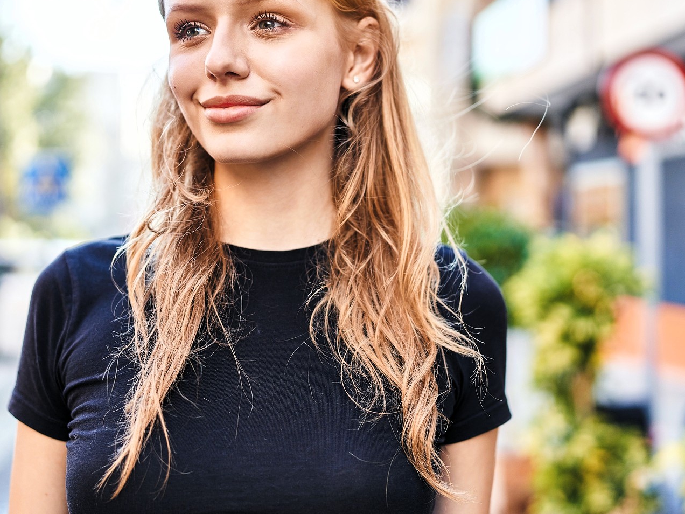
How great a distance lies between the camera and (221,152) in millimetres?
1485

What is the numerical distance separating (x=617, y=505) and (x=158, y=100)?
3.34 metres

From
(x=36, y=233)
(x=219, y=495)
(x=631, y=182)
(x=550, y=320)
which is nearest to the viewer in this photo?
(x=219, y=495)

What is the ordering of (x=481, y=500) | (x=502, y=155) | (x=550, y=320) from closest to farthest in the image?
(x=481, y=500), (x=550, y=320), (x=502, y=155)

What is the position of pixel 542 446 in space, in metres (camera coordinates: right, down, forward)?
(1.01, 0.96, 4.54)

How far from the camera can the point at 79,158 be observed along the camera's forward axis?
39.3 meters

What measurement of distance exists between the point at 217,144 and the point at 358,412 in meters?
0.50

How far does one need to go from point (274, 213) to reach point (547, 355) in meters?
3.22

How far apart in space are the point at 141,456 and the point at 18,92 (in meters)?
33.4

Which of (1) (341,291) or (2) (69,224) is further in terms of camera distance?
(2) (69,224)

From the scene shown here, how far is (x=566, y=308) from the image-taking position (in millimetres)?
4498

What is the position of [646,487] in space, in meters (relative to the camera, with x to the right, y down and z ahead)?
(1.52, 1.15, 4.48)

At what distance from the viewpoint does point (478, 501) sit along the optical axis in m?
1.60

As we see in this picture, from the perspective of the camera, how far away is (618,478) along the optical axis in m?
4.28

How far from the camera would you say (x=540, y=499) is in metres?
4.51

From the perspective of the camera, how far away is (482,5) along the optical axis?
20906 millimetres

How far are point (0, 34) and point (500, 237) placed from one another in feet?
71.2

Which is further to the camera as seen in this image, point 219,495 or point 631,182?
point 631,182

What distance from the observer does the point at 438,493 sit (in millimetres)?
1555

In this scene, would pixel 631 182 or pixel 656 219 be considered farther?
pixel 631 182

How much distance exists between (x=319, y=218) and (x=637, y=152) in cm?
607

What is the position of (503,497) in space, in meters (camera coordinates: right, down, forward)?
(0.93, 1.39, 5.20)

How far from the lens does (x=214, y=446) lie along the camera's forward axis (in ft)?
4.56
